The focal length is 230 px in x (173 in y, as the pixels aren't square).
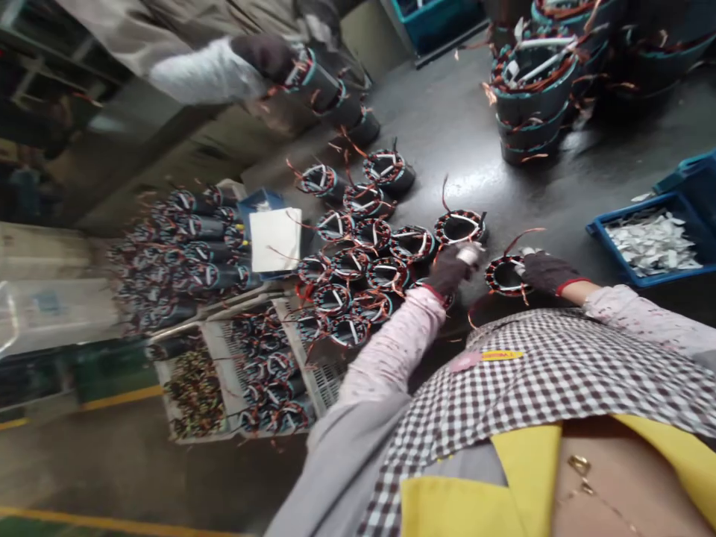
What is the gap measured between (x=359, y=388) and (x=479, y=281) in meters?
0.389

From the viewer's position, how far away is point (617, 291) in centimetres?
24.1

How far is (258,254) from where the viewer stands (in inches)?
33.86

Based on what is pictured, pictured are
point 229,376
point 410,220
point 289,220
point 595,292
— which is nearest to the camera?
point 595,292

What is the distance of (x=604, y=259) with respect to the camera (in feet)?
1.188

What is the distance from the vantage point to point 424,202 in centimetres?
62.1

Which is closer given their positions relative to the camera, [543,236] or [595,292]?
[595,292]

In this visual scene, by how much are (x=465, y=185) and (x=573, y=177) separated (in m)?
0.246

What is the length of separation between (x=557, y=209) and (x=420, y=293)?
409mm

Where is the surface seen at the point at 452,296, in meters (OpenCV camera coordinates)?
(0.207, 0.085, 0.485)

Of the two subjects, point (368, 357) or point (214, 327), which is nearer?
point (368, 357)

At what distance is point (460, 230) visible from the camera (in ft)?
1.784

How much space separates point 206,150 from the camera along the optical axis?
1.469m

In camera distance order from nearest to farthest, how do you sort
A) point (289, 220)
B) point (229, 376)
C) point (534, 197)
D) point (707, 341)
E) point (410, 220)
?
point (707, 341)
point (534, 197)
point (410, 220)
point (289, 220)
point (229, 376)

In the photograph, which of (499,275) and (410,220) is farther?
(410,220)

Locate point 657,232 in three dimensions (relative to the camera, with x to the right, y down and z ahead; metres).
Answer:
(0.537, -0.089, 0.286)

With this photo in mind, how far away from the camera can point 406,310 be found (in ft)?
1.230

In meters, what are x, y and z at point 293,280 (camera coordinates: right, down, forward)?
(-0.199, 0.053, 0.893)

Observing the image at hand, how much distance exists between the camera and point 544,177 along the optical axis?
43.2 cm

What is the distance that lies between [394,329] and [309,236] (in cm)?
63.5

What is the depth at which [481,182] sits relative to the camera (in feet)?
1.718

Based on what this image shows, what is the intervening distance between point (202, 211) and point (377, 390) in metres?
1.074

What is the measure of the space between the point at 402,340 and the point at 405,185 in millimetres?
522
